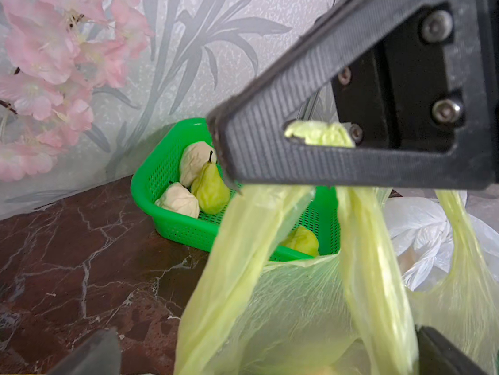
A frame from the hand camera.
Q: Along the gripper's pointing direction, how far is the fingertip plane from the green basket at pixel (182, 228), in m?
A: 0.307 m
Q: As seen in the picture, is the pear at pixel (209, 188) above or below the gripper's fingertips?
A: above
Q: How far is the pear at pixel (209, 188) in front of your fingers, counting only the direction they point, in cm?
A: 39.8 cm
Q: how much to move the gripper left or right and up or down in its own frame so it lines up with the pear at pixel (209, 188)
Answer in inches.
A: 3.9 in to the left; 6.7 in down
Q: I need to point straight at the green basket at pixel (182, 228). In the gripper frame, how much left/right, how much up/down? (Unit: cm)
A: 12.5 cm to the left; 18.5 cm down
